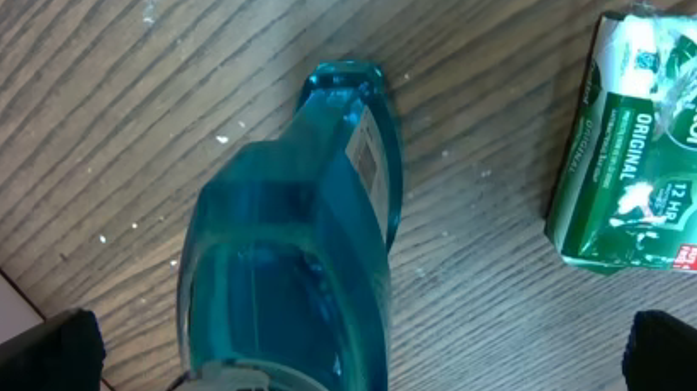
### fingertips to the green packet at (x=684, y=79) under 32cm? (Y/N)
Y

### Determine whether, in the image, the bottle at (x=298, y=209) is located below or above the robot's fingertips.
Above

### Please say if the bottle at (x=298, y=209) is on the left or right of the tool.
Left

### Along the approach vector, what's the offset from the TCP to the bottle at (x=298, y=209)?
1.4cm

